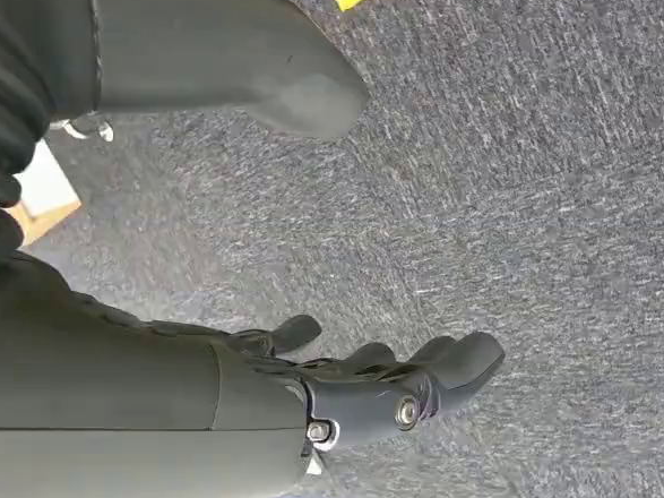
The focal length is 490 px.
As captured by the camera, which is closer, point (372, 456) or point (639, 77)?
point (639, 77)

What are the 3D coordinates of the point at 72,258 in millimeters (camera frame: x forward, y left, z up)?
(1819, 927, -36)

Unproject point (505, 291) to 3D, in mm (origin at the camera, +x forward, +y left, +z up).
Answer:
(772, -280, -69)

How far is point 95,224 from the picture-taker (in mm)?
1577

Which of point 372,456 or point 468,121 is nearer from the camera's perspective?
point 468,121

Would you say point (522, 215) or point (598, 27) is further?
point (522, 215)

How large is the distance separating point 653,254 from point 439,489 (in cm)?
74.8

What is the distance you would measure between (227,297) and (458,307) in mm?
661

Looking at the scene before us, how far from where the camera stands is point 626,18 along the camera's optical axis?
1.718ft

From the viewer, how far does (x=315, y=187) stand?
93.0 centimetres

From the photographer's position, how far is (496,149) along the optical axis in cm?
68.1

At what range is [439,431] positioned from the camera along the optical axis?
3.326ft

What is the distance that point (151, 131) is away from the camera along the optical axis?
117.8 centimetres

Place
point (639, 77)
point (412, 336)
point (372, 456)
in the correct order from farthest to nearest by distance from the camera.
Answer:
point (372, 456), point (412, 336), point (639, 77)

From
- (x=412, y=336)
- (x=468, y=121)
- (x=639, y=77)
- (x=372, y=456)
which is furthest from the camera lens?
(x=372, y=456)

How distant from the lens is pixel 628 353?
0.686m

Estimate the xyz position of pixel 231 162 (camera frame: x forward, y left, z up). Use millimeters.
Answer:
(1045, 209, 181)

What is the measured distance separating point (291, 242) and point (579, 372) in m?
0.599

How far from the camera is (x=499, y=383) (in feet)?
2.829

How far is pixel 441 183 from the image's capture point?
2.487 feet

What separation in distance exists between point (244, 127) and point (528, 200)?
56.3 centimetres

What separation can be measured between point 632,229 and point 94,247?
157.0 cm

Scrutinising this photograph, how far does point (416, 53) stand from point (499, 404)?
24.64 inches
